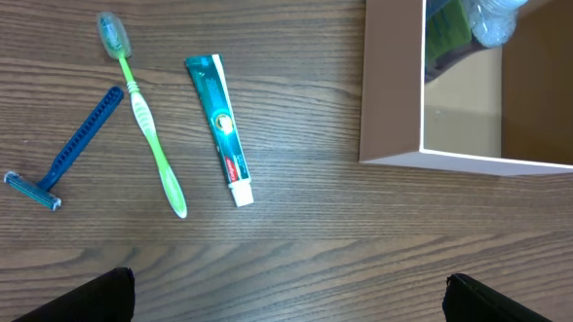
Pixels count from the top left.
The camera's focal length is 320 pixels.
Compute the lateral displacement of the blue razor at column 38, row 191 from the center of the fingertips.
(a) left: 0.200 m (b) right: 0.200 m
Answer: a
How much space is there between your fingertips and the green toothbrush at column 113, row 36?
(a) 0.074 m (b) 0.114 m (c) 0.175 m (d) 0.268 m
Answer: d
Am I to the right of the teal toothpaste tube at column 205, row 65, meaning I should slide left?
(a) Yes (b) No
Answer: a
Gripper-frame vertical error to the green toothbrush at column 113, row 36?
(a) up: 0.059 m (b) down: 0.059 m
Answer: a
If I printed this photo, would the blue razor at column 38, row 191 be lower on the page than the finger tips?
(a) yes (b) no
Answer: b
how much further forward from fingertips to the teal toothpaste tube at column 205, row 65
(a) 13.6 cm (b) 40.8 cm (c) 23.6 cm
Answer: c
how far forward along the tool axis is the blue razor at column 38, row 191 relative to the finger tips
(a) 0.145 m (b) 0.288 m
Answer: a
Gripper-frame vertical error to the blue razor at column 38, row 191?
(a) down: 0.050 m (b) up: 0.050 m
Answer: a
